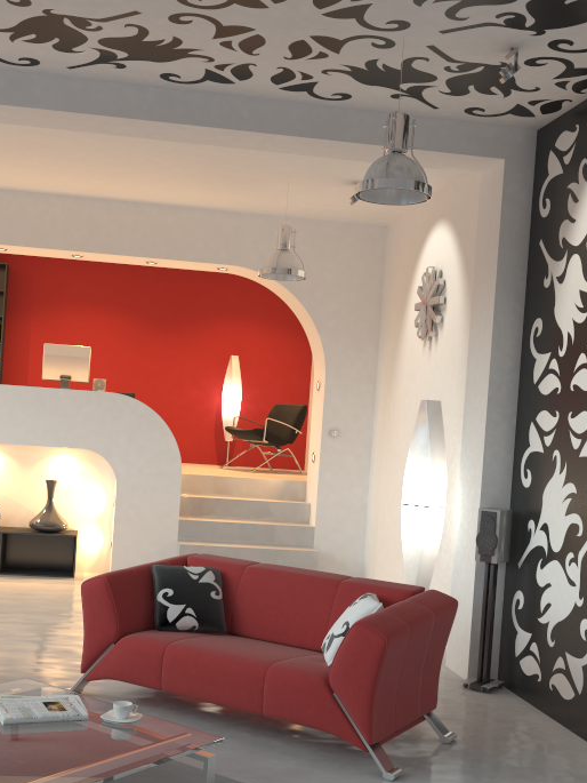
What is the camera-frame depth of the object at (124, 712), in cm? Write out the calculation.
Edges: (100, 715), (142, 715)
Real span across the view ~ 17.0 cm
Span in the image = 142 - 100 = 42 px
Focal length ~ 1010 px
Depth = focal length * real span / span in the image = 1010 * 17.0 / 42 = 408.8 cm
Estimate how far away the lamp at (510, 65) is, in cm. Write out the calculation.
Edges: (518, 48), (500, 83)
Real span across the view ~ 19.4 cm
Span in the image = sqrt((518 - 500)**2 + (83 - 48)**2) = 39 px
Depth = focal length * real span / span in the image = 1010 * 19.4 / 39 = 502.4 cm
